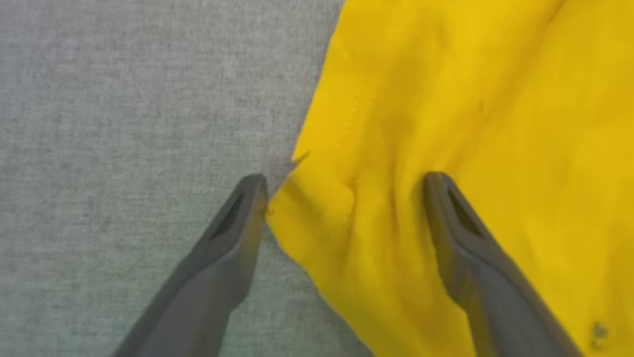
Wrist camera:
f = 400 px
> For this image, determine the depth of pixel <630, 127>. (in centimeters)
11.1 cm
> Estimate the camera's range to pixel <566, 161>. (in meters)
0.106 m
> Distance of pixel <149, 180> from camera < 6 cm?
nope
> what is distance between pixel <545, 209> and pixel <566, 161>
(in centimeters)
1.6 cm
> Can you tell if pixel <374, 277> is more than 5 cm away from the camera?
yep
